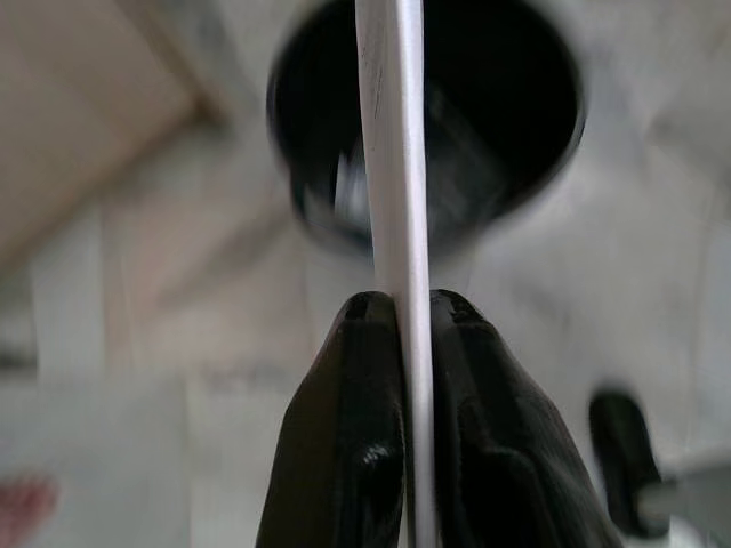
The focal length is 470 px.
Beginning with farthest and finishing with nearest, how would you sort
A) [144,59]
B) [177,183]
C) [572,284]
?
1. [177,183]
2. [572,284]
3. [144,59]

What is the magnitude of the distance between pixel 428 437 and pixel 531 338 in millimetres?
653

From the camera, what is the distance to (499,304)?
2.254 ft

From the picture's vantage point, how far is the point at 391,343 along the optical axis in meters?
0.072

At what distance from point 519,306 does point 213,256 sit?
50.7 centimetres

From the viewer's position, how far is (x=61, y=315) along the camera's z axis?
0.803m

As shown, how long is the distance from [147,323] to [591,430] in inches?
27.69

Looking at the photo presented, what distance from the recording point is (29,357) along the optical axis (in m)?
0.795

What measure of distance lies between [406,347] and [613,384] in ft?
2.262

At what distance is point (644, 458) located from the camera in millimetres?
610

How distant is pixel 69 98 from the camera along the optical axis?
21.24 inches

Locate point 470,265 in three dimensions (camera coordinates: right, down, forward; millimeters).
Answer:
(156, -10, 704)

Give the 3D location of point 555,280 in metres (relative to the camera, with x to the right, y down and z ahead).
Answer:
(0.280, 0.012, 0.686)

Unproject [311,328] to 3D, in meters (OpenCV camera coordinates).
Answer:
(-0.088, 0.088, 0.727)

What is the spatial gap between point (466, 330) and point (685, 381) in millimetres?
739

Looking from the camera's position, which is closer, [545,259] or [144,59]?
[144,59]

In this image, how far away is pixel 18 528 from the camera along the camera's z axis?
71.2cm

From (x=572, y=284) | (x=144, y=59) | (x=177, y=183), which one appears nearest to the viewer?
(x=144, y=59)

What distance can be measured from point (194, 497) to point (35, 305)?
45.0 cm

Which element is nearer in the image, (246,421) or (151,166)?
(246,421)

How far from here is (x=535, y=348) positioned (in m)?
0.670

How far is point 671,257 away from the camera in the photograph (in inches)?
26.64
